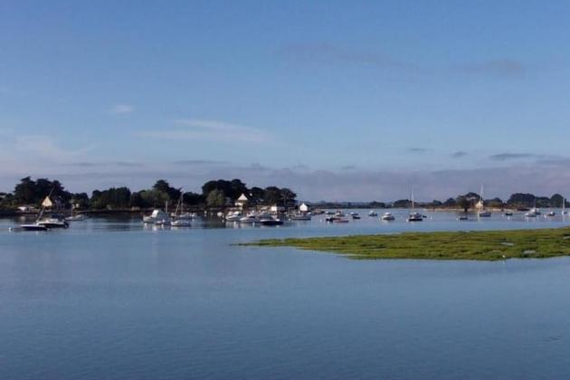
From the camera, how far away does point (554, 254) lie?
60.6 meters

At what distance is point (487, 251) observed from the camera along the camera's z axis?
6330 centimetres

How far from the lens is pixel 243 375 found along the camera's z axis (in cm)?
2088

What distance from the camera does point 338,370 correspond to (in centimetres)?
2117

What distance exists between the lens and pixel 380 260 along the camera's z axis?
60.2 metres

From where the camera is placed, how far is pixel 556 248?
218 ft

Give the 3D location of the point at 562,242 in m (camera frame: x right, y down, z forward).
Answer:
(27.60, 5.20, 75.59)

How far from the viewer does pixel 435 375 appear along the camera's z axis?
66.5 ft

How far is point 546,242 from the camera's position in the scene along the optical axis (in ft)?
249

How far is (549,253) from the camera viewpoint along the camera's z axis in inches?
2406
